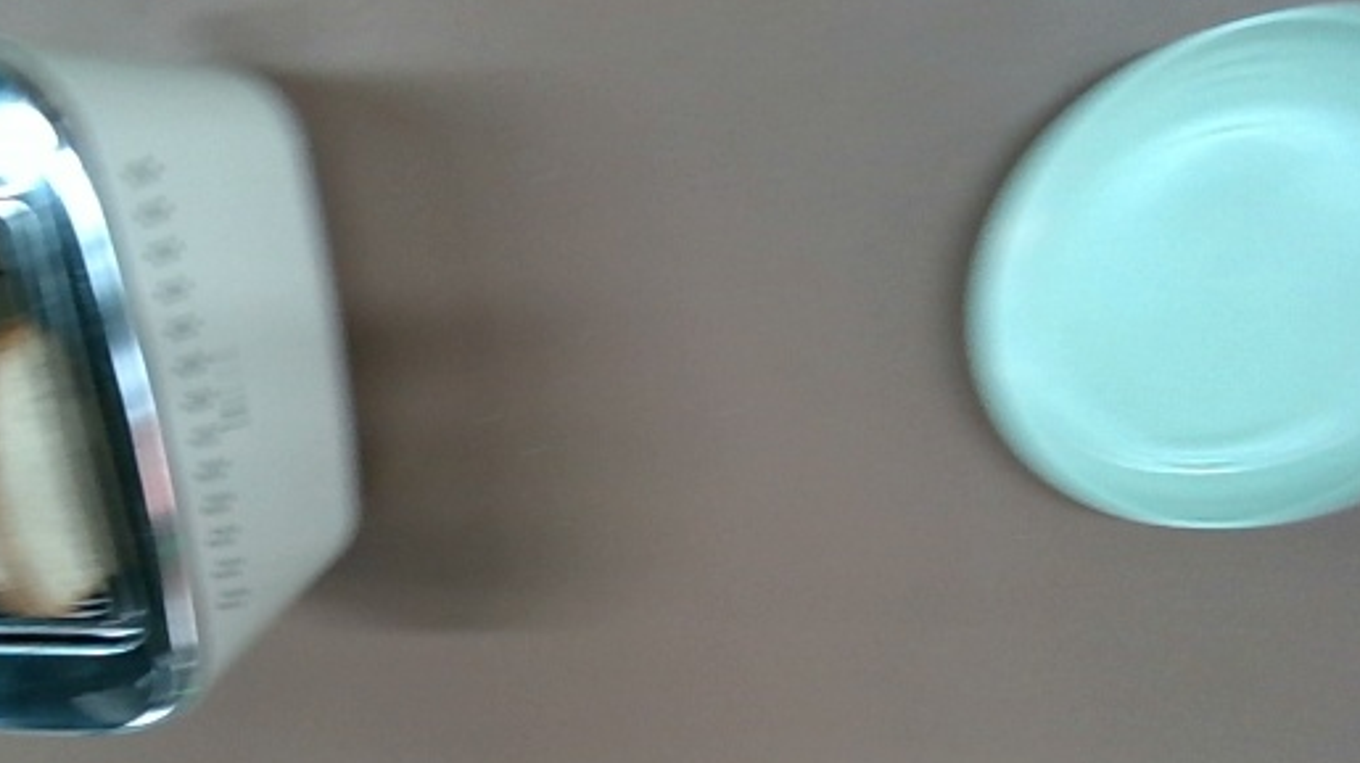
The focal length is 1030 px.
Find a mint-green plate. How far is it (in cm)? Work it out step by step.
Position in the image: (1168, 318)
Edges: (1168, 48), (1168, 524)
Span in the image = 524 − 48 = 476 px
Actual span ≈ 19.0 cm
Distance from the camera = focal length × actual span / span in the image = 1030 × 19.0 / 476 = 41.1 cm
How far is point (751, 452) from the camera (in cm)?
48.5
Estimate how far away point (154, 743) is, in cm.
62.6
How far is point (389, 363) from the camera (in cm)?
50.6
